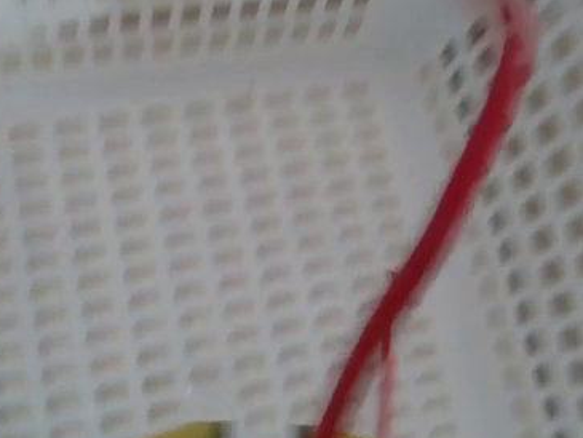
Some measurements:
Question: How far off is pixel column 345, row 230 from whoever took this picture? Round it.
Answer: The camera is 23 centimeters from pixel column 345, row 230.

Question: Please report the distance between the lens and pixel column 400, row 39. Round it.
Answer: Depth: 24 centimeters.

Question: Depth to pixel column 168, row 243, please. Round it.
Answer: 22 centimeters from the camera.

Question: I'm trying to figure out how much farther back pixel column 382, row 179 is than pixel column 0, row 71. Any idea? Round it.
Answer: That's about 3 centimeters.

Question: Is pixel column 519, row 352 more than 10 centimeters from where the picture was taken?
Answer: Yes

